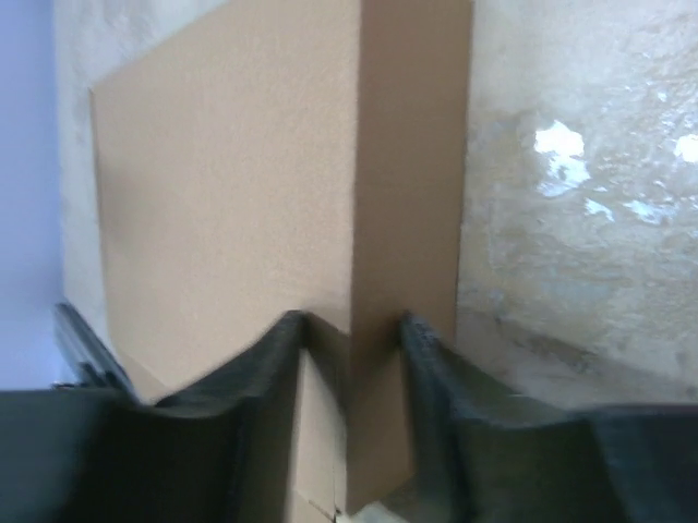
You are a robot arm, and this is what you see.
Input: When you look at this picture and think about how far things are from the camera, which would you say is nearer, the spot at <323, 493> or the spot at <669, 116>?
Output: the spot at <669, 116>
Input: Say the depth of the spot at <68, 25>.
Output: about 56.0cm
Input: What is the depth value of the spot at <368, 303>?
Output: about 13.1cm
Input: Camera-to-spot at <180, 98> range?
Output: about 19.8cm
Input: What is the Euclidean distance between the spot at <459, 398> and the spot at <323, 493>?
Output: about 9.3cm
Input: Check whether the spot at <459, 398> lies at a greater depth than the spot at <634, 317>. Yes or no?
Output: no
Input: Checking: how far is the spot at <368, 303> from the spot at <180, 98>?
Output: about 14.1cm
